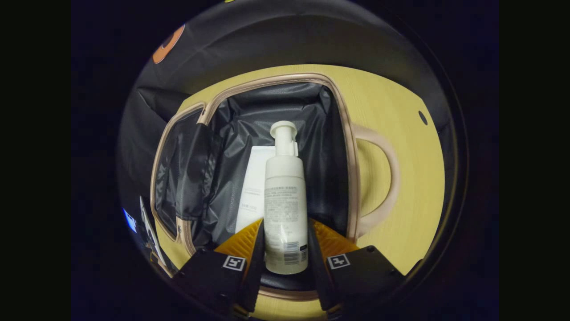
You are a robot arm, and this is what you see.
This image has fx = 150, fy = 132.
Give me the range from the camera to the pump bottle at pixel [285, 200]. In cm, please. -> 12.7 cm
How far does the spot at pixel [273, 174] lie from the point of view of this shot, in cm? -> 14.0 cm
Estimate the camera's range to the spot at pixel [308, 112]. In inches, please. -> 10.1 in
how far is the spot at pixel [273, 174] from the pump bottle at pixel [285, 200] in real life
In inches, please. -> 1.2 in
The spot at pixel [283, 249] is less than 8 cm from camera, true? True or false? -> False
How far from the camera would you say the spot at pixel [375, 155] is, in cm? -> 23.6 cm
